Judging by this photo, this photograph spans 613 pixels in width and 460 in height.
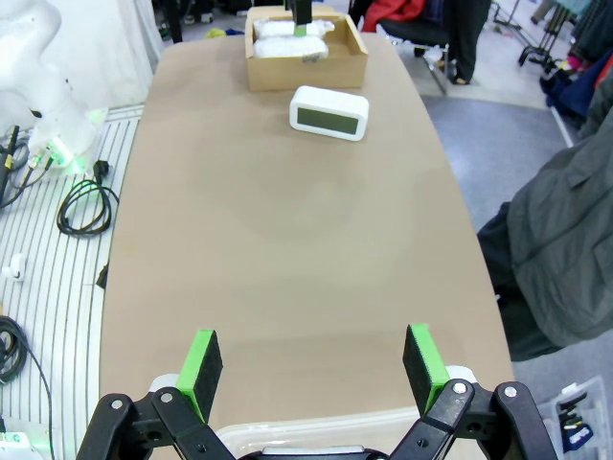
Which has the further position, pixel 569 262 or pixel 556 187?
pixel 556 187

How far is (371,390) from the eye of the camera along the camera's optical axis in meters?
0.420

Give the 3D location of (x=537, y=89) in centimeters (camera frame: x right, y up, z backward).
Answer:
(202.5, 127.8, -237.8)

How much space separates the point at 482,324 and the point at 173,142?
615 millimetres

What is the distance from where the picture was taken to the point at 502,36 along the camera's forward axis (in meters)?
2.780

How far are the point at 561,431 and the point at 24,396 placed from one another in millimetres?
1864

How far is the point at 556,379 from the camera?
4.132 ft

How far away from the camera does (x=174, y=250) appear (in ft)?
1.656

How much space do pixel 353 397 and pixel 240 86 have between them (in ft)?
2.058

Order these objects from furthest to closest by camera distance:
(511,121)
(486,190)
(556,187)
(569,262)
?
(511,121) > (486,190) > (556,187) > (569,262)

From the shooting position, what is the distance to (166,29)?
2.238 metres

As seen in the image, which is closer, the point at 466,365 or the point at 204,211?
the point at 466,365

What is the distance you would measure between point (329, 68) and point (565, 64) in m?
2.898

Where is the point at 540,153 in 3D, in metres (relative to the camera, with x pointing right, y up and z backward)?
(1.633, 0.571, -1.995)

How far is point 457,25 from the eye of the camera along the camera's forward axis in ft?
6.080

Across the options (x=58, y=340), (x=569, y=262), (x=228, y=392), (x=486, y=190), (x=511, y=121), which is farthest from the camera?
(x=511, y=121)

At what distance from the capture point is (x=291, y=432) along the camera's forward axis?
1.044 ft

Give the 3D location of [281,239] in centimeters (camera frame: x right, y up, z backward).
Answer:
(-3.7, -0.5, -52.0)

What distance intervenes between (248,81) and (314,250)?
384 mm

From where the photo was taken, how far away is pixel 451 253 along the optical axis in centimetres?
52.0

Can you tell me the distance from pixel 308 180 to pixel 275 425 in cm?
38.4

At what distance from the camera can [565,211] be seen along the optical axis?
0.475 metres

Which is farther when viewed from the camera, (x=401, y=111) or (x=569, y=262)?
(x=401, y=111)
